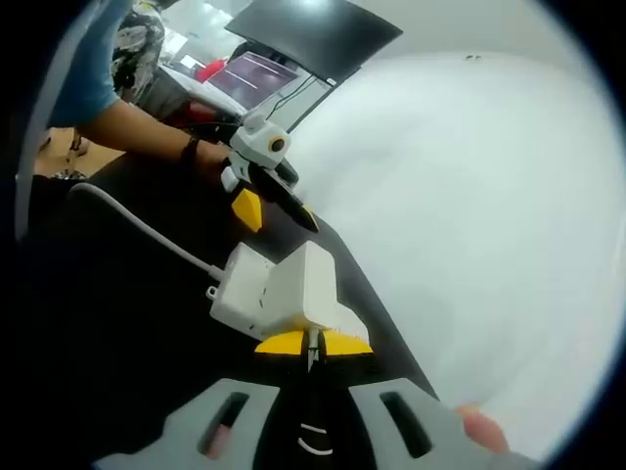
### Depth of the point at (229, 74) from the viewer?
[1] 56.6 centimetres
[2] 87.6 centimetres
1

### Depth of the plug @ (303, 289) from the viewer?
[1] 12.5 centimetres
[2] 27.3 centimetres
1

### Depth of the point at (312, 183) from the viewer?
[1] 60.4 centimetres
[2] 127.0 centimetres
2

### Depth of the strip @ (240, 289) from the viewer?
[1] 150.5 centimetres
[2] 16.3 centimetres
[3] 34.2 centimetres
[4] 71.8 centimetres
2

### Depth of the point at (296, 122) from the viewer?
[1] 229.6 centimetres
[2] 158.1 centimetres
1

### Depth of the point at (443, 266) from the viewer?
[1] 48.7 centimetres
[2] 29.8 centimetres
1

